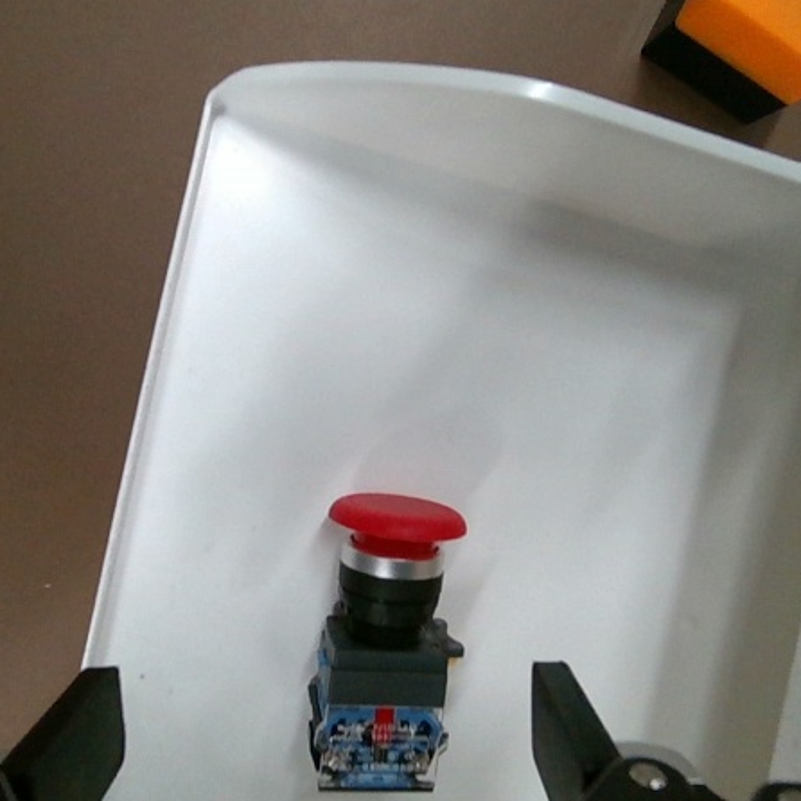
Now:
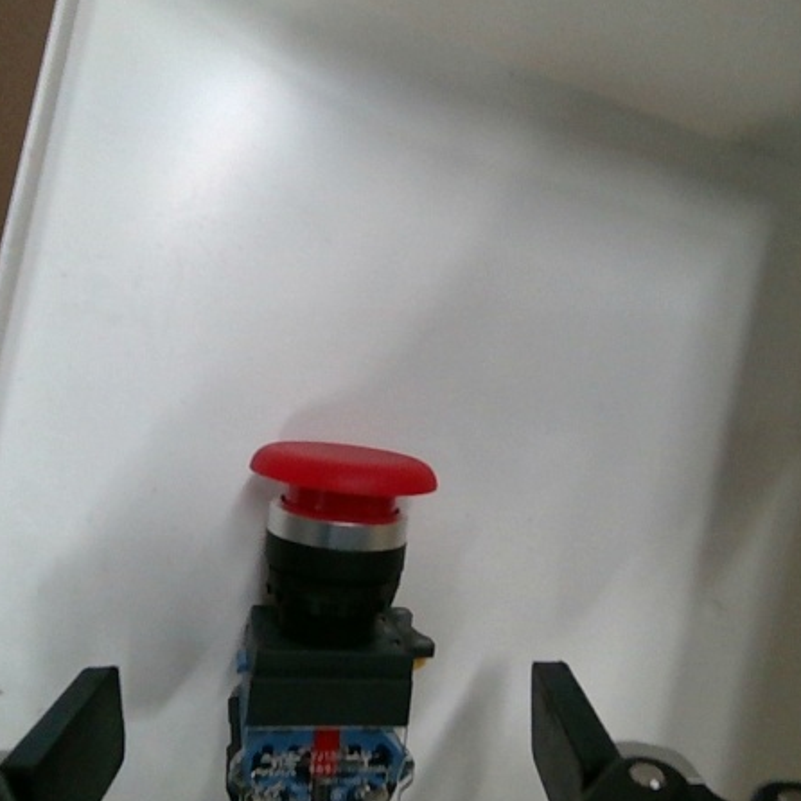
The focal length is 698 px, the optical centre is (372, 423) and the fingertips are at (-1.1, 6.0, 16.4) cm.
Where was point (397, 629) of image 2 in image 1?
[436, 635]
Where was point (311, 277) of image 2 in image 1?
[374, 367]
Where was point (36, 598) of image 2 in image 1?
[170, 609]
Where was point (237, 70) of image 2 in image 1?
[319, 213]
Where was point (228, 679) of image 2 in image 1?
[309, 670]
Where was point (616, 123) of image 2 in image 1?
[614, 238]
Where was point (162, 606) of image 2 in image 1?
[260, 614]
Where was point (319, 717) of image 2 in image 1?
[379, 699]
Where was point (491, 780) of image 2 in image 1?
[510, 747]
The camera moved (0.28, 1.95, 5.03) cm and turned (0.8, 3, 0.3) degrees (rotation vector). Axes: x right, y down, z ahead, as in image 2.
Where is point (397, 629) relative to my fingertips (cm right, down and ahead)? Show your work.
Same point in image 1: (436, 635)
Lens distortion: small
With the camera's turn undone = (436, 635) rotated by (-0.8, -3, -0.3) degrees = (401, 645)
Parallax in y = 645 - 629 = 16 px
Pixels from centre = 645 - 423 = 222 px
Depth = (focal length * move down - pixels from centre * move ahead) / parallax = (698 * 1.95 - 222 * 5.03) / 16 = (1361.1 - 1116.66) / 16 = 244.44 / 16 = 15.3 cm
Right of the camera = (x - centre x) * depth / focal length = (397 - 372) * 15.3 / 698 = 0.5 cm
Down from the camera = (y - centre y) * depth / focal length = (629 - 423) * 15.3 / 698 = 4.5 cm
From the fingertips = (right, down, depth) - fingertips = (0.5, 4.5, 15.3) - (-1.1, 6.0, 16.4) = (1.6, -1.5, -1.1) cm
Between the fingers? maybe
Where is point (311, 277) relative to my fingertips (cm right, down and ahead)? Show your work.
Same point in image 1: (374, 367)
Lens distortion: small
With the camera's turn undone = (374, 367) rotated by (-0.8, -3, -0.3) degrees = (337, 377)
Parallax in y = 377 - 277 = 100 px
Pixels from centre = 377 - 423 = -46 px
Depth = (focal length * move down - pixels from centre * move ahead) / parallax = (698 * 1.95 - (-46) * 5.03) / 100 = (1361.1 - (-231.38)) / 100 = 1592.48 / 100 = 15.9 cm
Right of the camera = (x - centre x) * depth / focal length = (311 - 372) * 15.9 / 698 = -1.4 cm
Down from the camera = (y - centre y) * depth / focal length = (277 - 423) * 15.9 / 698 = -3.3 cm
From the fingertips = (right, down, depth) - fingertips = (-1.4, -3.3, 15.9) - (-1.1, 6.0, 16.4) = (-0.3, -9.3, -0.5) cm
Between the fingers? no
